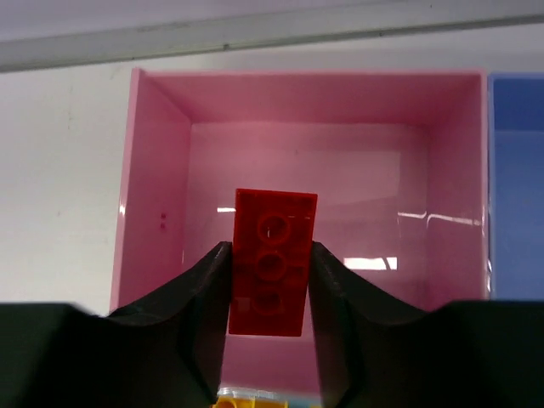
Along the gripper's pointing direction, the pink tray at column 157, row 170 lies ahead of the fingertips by 5.1 centimetres.
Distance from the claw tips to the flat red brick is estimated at 1.5 centimetres.
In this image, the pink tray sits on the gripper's left.
